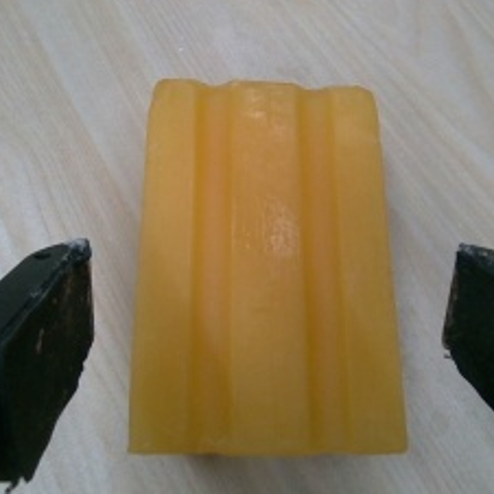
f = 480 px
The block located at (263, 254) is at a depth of 13 centimetres.
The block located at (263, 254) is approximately 7 centimetres in width.
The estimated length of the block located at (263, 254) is 11 centimetres.
